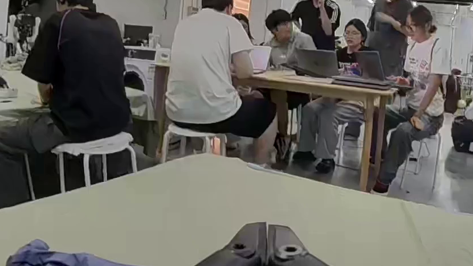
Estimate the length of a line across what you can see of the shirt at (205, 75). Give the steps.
Real size ≈ 58.9 cm
Edges: (196, 123), (218, 12)
Size in the image = √((218 − 196)² + (123 − 12)²) = 113 px
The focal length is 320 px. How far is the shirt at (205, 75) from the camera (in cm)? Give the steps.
Distance = focal length × real size / size in the image = 320 × 58.9 / 113 = 166.8 cm
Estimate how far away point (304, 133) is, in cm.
256.0
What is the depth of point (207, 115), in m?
1.604
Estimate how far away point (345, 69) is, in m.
2.084
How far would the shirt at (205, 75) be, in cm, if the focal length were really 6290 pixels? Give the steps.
Distance = focal length × real size / size in the image = 6290 × 58.9 / 113 = 3278.6 cm
